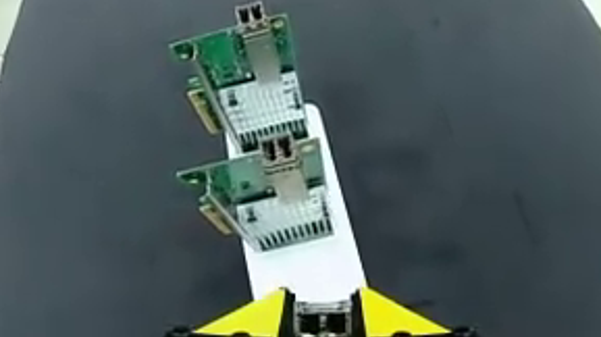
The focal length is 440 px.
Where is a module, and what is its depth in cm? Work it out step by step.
Pixel: (244, 92)
Edges: (188, 94), (294, 65)
Span in the image = √((294 − 188)² + (94 − 65)²) = 110 px
Actual span ≈ 6.7 cm
Depth = focal length × actual span ÷ span in the image = 440 × 6.7 ÷ 110 = 26.8 cm
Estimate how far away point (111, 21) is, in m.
0.44
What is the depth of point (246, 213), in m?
0.23
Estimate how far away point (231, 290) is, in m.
0.30
